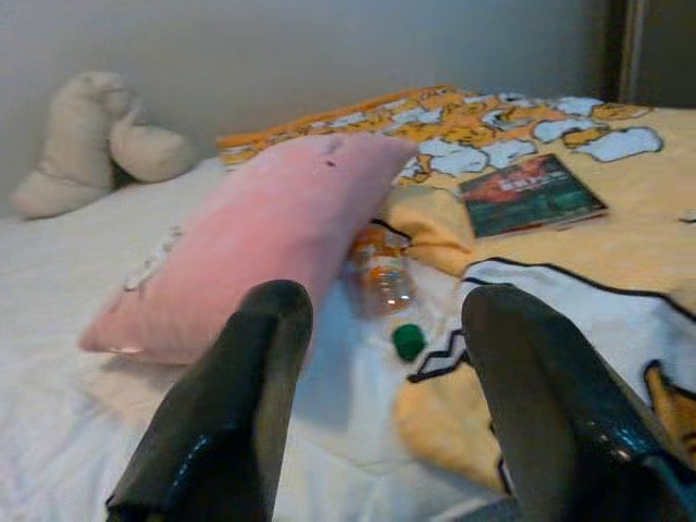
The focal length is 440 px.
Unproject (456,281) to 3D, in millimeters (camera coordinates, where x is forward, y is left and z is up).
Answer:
(471, -109, -20)

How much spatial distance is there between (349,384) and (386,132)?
0.855m

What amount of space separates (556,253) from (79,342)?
1.558ft

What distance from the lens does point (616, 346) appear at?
13.33 inches

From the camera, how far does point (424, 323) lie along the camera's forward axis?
41.9 cm

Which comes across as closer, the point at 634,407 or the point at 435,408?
the point at 634,407

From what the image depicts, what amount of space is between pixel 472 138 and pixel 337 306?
574mm

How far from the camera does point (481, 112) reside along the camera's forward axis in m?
1.073

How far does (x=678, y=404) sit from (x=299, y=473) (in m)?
0.291

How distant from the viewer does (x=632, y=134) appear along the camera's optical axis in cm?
72.1

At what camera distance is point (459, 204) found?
595 mm

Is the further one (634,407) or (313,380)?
(313,380)

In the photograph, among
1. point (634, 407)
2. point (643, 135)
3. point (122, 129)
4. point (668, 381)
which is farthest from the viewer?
point (122, 129)

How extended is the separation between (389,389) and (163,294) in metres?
0.211

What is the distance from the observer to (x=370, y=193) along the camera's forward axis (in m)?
0.512

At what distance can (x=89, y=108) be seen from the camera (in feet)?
3.757

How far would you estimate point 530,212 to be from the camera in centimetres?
51.3

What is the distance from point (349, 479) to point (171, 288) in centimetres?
21.4

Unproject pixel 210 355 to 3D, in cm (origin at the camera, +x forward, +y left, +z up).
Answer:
(7.1, 2.3, -1.5)

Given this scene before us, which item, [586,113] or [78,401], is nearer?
[78,401]

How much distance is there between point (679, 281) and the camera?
13.73 inches

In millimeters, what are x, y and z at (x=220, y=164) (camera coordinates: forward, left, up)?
(1223, 375, 272)

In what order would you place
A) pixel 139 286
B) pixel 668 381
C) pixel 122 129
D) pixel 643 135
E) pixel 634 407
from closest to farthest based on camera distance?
pixel 634 407
pixel 668 381
pixel 139 286
pixel 643 135
pixel 122 129
